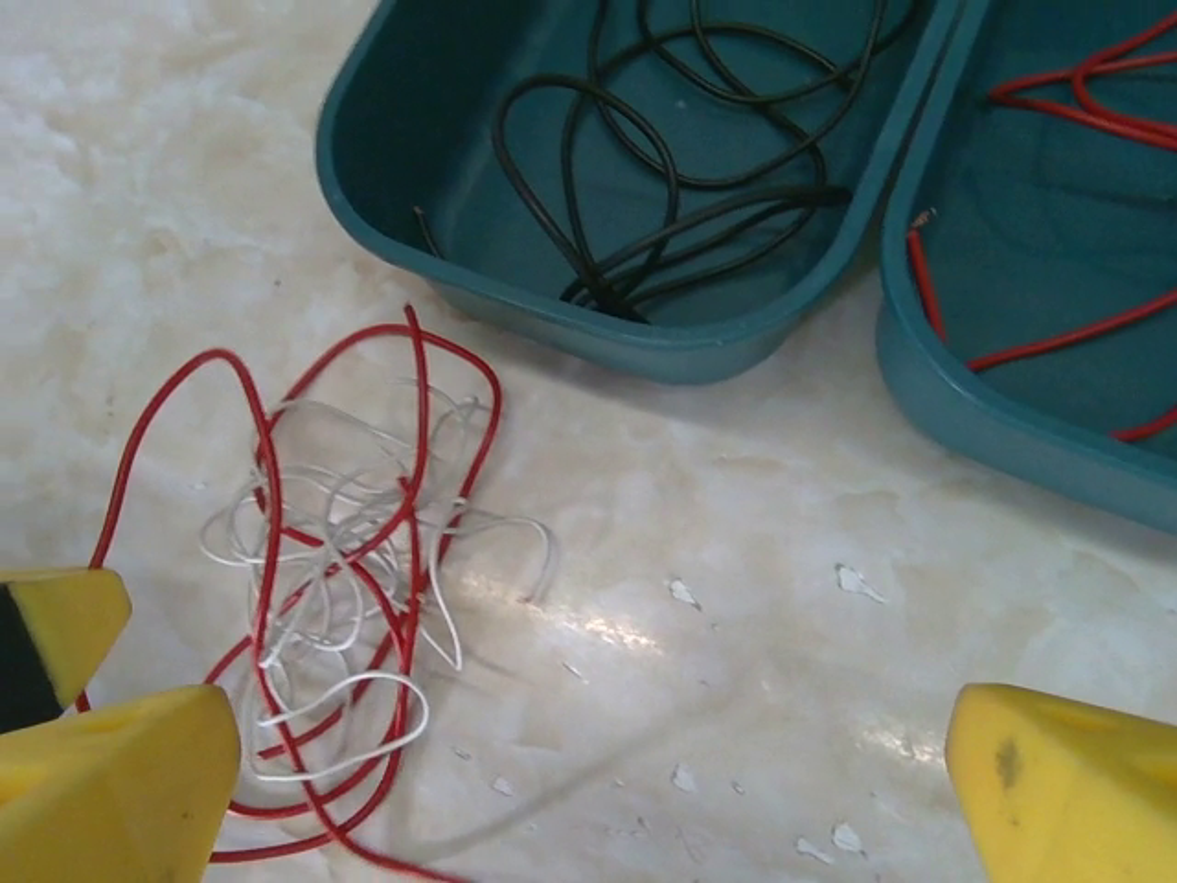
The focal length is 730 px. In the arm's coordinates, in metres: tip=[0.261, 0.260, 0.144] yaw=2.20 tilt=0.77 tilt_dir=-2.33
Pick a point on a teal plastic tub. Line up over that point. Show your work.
Teal plastic tub: pixel (423, 81)
Spot straight below the gripper: (667, 693)
Error right in the picture ≈ -0.073 m
Error up in the picture ≈ 0.199 m
Picture right, in the arm's axes = (cos(yaw), sin(yaw)) = (cos(2.20), sin(2.20)) = (-0.589, 0.808)
Picture up, in the arm's axes = (-sin(yaw), cos(yaw)) = (-0.808, -0.589)
Move = error right * picture right + error up * picture up = -0.073 * (-0.589, 0.808) + 0.199 * (-0.808, -0.589) = (-0.118, -0.176) m
New position = tip + move = (0.261, 0.260) + (-0.118, -0.176) = (0.143, 0.084) m
Distance to move = sqrt((-0.118)^2 + (-0.176)^2) = 0.212 m
Already lined up (within 0.02 m)? 0.212 >= 0.02, so no
